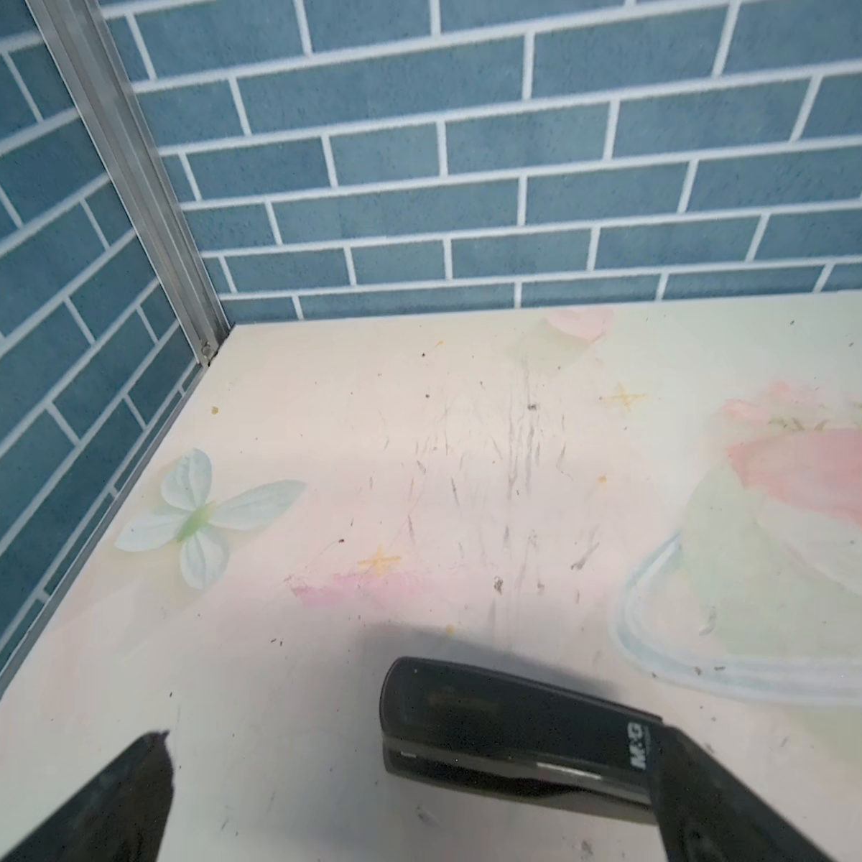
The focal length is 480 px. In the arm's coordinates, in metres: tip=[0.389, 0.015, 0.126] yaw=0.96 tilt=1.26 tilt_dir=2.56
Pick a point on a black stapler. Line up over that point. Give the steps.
Black stapler: at (483, 731)
Spot straight below the gripper: (439, 855)
Offset right in the image: about 0.019 m
Offset up in the image: about 0.025 m
Image right, in the arm's axes = (cos(yaw), sin(yaw)) = (cos(0.96), sin(0.96)) = (0.574, 0.819)
Image up, in the arm's axes = (-sin(yaw), cos(yaw)) = (-0.819, 0.574)
Move = offset right * image right + offset up * image up = 0.019 * (0.574, 0.819) + 0.025 * (-0.819, 0.574) = (-0.010, 0.030) m
Target = tip + move = (0.389, 0.015) + (-0.010, 0.030) = (0.379, 0.045) m
Distance to move = sqrt((-0.010)^2 + 0.030^2) = 0.032 m
Lined up to begin with (within 0.02 m)? 0.032 >= 0.02, so no
